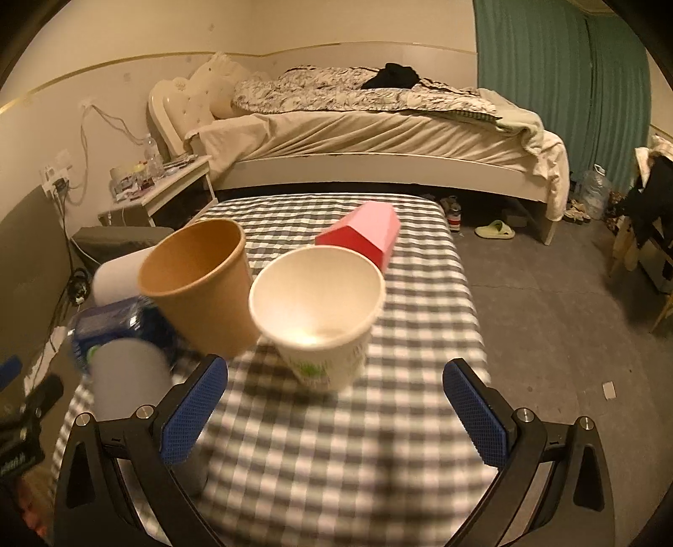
Q1. What distance is the checked table near (358, 442) from the camera at?
A1. About 5.6 inches.

Q2. Looking at this photo, what's the depth of the brown paper cup near (202, 286)?
A2. About 5.4 inches.

Q3. From the camera, how far is the pink-red box near (362, 234)?
A3. About 7.9 inches.

Q4. Compute the depth of the grey cup near (126, 379) in camera coordinates.
A4. About 4.4 inches.

